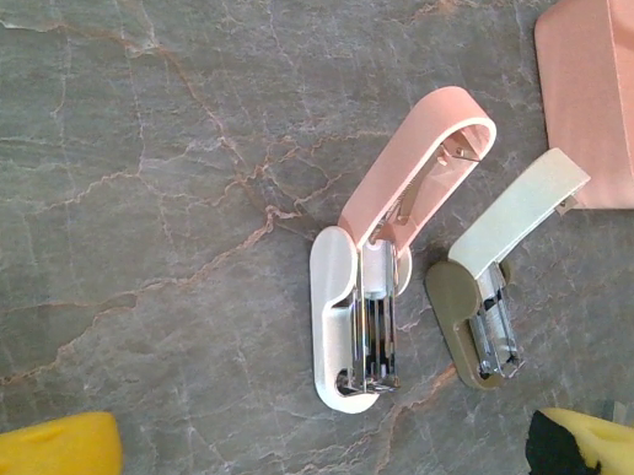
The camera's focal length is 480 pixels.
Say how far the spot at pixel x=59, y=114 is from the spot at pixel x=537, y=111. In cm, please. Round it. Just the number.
25
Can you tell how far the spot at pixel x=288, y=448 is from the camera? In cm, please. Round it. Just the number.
16
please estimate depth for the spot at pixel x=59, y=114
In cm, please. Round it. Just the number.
14
